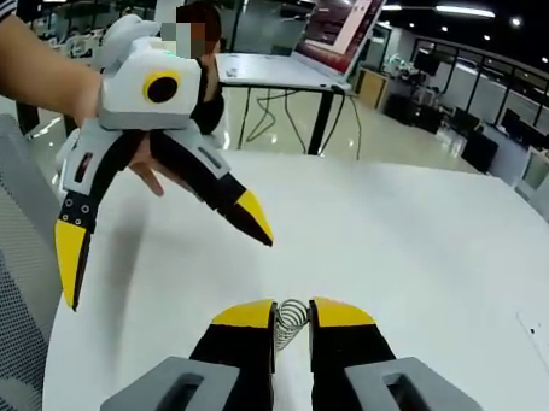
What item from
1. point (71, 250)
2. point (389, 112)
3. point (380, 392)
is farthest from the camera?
point (389, 112)

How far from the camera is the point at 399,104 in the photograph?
4.043m

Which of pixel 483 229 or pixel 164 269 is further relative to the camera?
pixel 483 229

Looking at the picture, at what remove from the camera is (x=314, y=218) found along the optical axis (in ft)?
1.160

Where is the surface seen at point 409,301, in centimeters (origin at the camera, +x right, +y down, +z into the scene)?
(15.5, 11.4, 25.2)

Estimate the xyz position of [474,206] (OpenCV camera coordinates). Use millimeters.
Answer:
(475, 10, 473)

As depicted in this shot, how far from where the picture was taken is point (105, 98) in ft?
0.436

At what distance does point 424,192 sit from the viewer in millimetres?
479

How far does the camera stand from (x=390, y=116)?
420.3 centimetres

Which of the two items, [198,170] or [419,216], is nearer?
[198,170]

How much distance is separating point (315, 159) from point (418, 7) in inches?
222.38

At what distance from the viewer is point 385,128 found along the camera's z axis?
3.646 meters

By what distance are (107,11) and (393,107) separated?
6161 mm

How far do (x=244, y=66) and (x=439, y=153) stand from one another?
12.639 feet

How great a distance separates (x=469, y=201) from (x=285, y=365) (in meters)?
0.571

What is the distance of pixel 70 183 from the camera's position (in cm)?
12.5

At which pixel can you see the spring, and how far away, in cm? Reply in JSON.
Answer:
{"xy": [295, 316], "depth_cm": 12.0}

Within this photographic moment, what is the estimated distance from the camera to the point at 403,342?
0.684 feet
